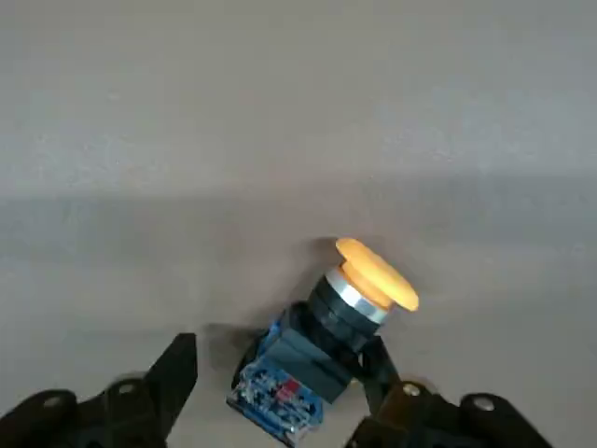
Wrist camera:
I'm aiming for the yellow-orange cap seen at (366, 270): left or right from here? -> right
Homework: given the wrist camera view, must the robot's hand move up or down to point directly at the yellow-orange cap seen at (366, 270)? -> up
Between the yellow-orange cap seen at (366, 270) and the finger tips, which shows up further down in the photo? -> the finger tips
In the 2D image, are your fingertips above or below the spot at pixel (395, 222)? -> below
